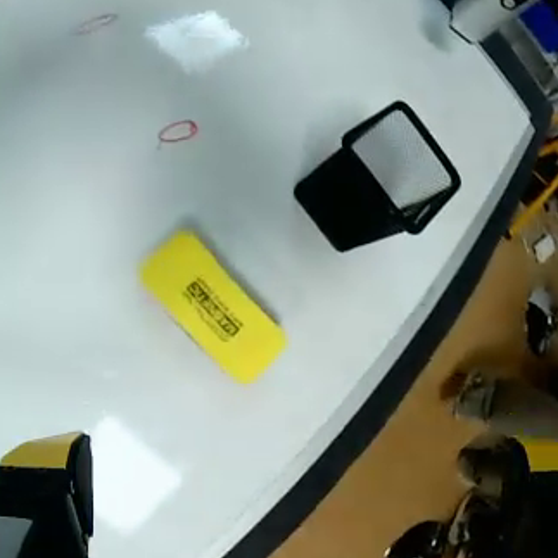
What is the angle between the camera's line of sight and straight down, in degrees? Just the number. 20
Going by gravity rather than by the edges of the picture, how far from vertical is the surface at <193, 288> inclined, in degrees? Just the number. 89
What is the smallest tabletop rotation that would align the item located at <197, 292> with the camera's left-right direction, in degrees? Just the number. 46
